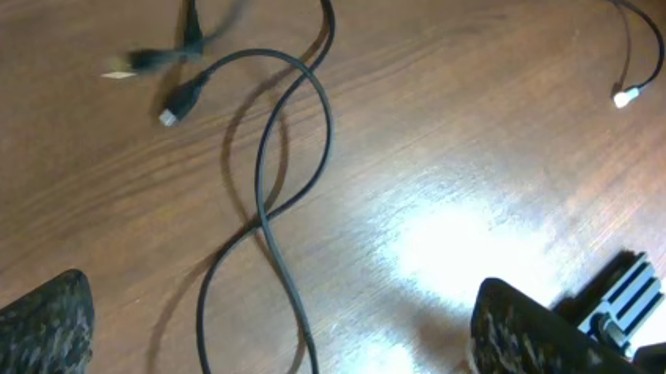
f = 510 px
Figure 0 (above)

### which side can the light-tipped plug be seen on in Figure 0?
left

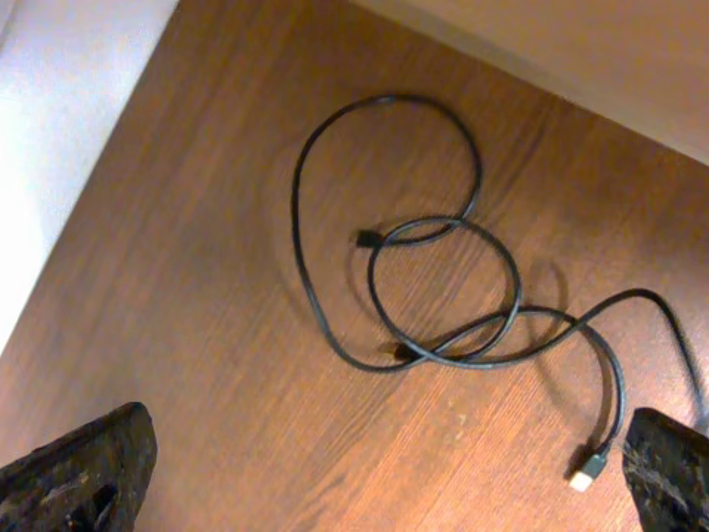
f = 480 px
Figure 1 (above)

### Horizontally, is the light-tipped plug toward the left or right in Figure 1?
right

